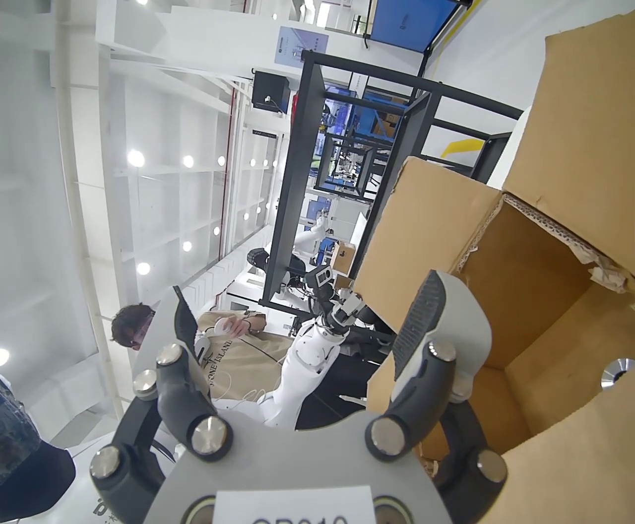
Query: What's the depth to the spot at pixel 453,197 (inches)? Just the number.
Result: 9.8
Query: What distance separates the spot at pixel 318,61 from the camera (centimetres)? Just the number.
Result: 58.2
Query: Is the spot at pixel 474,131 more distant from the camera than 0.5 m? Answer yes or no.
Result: yes
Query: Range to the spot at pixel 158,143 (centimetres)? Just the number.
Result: 377.4
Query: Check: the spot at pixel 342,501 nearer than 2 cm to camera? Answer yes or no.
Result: no
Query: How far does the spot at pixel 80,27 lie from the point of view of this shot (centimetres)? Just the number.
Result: 226.8
